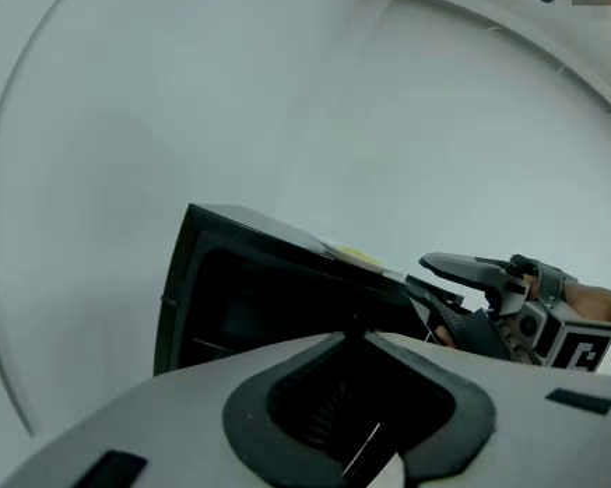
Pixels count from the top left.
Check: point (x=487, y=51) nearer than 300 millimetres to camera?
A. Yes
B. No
B
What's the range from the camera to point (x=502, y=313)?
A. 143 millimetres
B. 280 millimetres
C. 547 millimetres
A
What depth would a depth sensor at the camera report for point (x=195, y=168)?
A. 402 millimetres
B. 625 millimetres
B
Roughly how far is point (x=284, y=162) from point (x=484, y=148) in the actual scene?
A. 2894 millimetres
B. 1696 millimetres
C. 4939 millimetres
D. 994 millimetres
D
